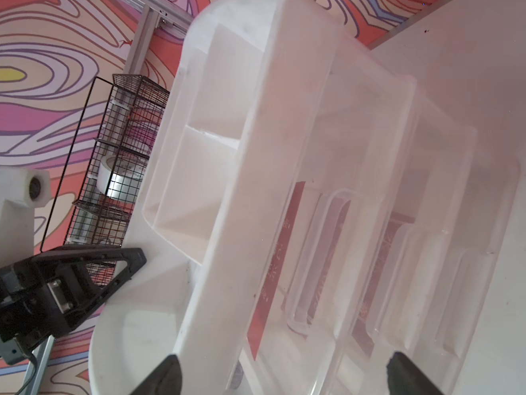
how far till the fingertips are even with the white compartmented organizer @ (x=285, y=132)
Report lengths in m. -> 0.049 m
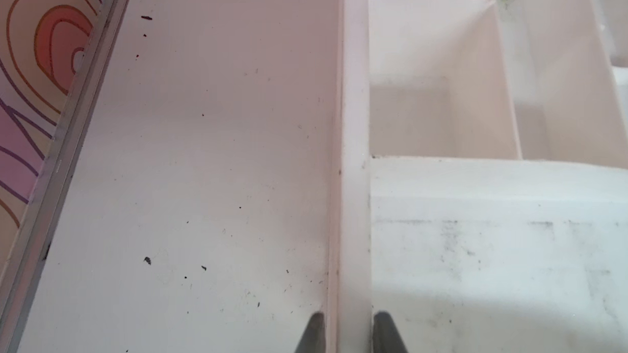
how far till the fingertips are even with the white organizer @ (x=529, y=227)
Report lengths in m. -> 0.061 m
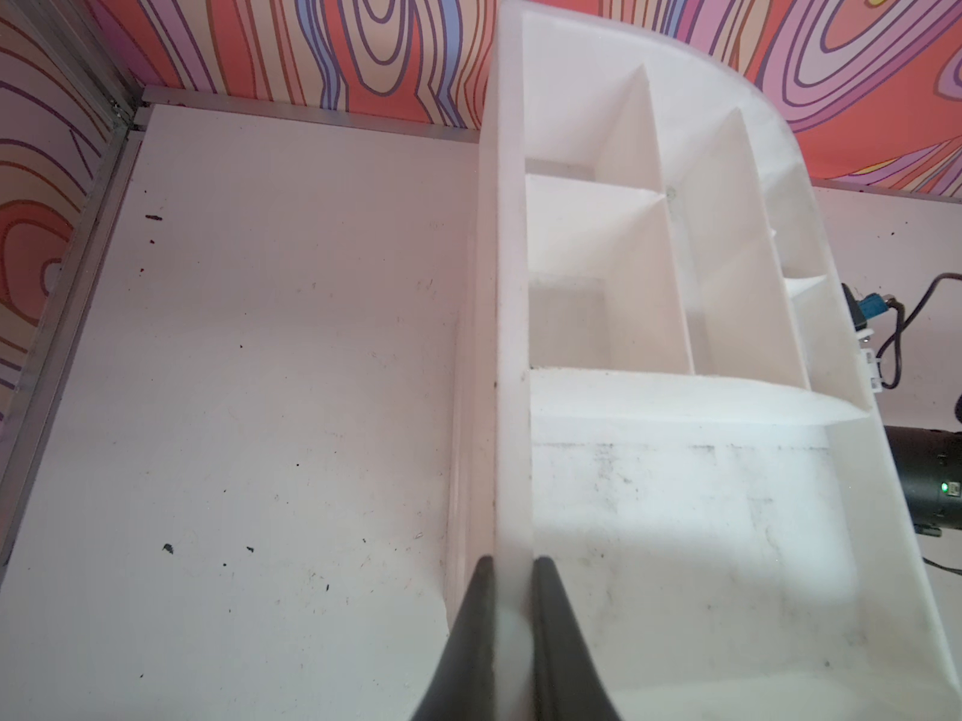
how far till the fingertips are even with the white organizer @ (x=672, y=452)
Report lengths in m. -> 0.073 m
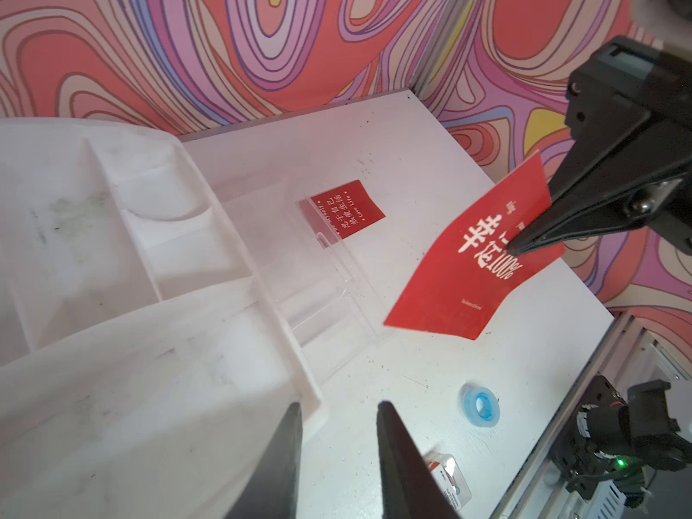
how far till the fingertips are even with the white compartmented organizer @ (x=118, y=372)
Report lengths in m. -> 0.061 m
